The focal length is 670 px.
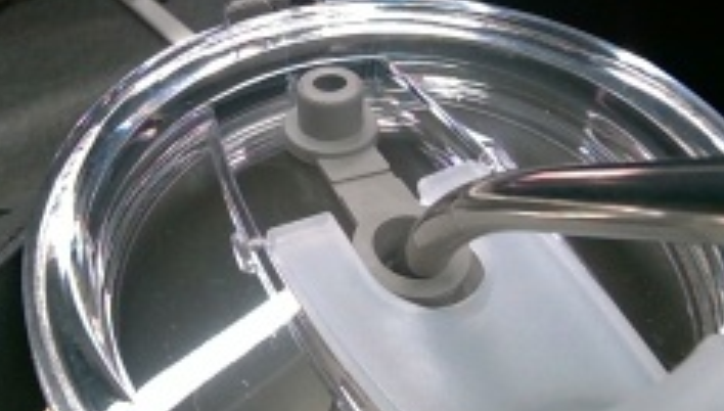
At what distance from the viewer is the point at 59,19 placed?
74.00 inches

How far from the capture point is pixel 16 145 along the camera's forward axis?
147.8 cm

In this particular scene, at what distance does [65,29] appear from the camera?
184.3cm

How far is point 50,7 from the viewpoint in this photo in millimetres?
1928

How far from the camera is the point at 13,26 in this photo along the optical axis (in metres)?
1.85

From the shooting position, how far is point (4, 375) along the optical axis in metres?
0.08

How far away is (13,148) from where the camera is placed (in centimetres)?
147.3
